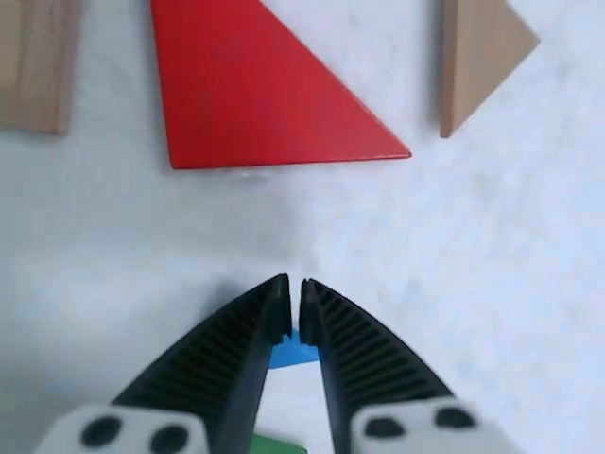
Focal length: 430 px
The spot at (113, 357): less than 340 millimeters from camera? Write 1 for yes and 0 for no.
1
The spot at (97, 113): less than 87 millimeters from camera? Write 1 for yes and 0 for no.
0
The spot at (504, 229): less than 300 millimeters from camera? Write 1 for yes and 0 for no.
1
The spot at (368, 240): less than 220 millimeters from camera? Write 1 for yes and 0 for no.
1
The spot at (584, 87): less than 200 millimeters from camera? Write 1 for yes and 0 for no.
1
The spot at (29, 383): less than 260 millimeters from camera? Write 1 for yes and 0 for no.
1
